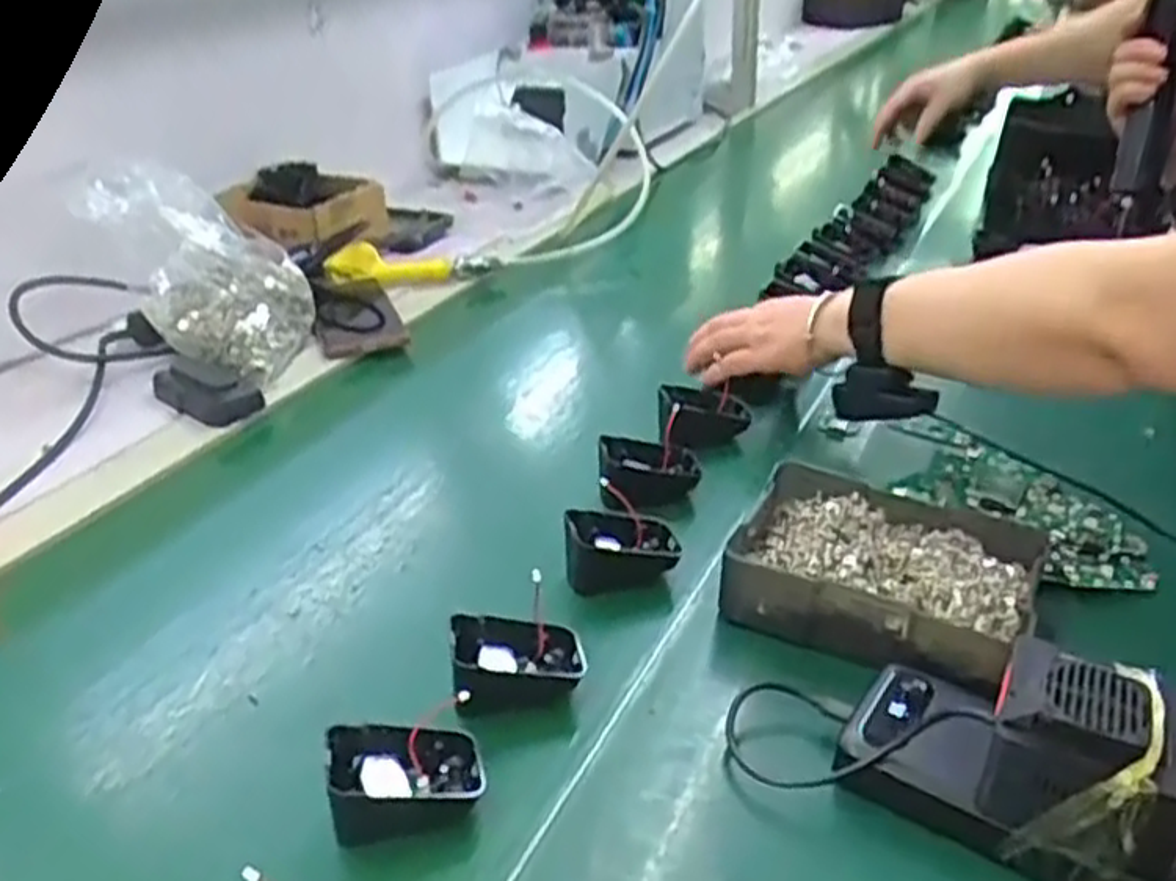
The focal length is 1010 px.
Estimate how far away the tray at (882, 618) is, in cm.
56.7
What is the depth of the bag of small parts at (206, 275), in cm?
91.3
